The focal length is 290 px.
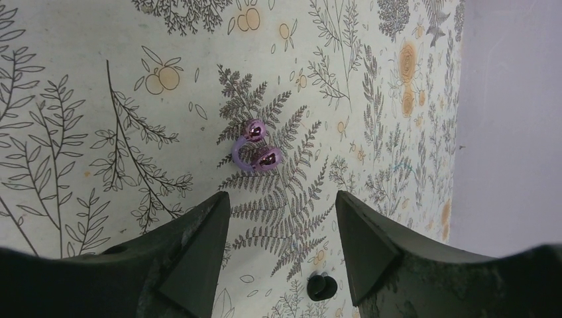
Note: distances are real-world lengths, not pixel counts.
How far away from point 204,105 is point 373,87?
0.17 meters

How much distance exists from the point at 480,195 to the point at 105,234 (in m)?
0.54

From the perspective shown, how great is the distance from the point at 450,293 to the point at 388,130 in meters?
0.25

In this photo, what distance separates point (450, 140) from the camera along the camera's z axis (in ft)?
1.42

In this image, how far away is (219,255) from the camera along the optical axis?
12.7 cm

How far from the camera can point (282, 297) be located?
8.32 inches

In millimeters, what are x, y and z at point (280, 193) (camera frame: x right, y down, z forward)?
(-2, 21, 194)

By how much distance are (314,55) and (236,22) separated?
64mm

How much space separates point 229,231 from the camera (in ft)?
0.55

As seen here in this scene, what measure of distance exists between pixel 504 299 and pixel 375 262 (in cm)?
4.7

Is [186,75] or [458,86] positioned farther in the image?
[458,86]

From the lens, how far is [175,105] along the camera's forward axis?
5.31 inches

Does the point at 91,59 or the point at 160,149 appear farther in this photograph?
the point at 160,149

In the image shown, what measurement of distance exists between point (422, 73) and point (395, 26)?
83mm

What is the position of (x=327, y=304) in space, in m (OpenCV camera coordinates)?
(0.040, 0.128, 0.258)

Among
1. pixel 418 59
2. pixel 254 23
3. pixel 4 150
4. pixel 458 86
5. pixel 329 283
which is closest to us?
pixel 4 150

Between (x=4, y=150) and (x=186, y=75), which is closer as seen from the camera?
(x=4, y=150)

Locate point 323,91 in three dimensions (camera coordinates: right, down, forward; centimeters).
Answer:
(2.9, -5.1, 20.8)

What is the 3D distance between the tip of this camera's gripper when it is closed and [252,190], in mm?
32

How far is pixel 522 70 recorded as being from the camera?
0.39 m

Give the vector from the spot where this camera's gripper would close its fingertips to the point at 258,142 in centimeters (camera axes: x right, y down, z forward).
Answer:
(-1.4, -3.0, 2.4)

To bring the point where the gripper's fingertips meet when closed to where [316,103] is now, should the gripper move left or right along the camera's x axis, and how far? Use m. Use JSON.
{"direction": "right", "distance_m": 0.024}

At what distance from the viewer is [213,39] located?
0.14m

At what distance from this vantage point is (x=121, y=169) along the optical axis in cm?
12.3

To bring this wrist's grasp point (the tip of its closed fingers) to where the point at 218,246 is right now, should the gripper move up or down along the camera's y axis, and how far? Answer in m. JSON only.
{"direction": "down", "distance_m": 0.018}

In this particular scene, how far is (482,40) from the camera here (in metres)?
0.41

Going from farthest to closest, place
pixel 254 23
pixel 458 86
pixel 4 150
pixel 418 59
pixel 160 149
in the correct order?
pixel 458 86 → pixel 418 59 → pixel 254 23 → pixel 160 149 → pixel 4 150
